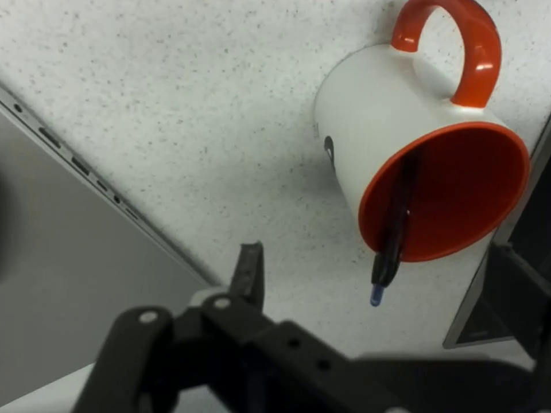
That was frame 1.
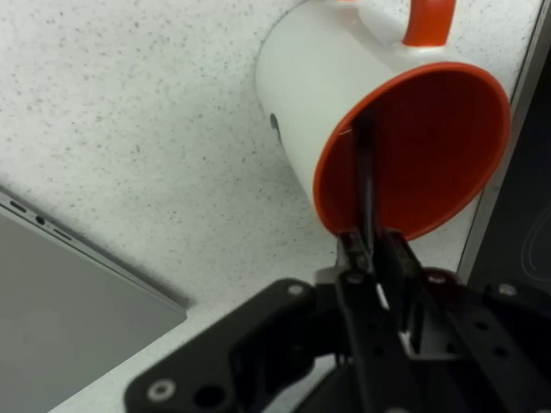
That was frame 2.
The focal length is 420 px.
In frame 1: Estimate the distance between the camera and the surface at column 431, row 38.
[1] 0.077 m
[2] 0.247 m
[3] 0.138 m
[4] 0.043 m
[2]
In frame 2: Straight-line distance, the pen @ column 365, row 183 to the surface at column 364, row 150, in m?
0.014 m
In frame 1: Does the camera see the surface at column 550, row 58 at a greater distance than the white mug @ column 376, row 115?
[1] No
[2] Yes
[2]
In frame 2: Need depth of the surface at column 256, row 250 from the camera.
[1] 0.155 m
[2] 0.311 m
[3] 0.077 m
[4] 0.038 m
[2]
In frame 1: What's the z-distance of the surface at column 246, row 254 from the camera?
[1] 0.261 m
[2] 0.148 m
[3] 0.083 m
[2]
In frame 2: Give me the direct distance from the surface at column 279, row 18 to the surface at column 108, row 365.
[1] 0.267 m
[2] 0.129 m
[1]
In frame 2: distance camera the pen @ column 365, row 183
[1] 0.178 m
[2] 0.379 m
[1]
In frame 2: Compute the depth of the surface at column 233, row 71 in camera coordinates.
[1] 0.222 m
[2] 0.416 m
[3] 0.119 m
[1]
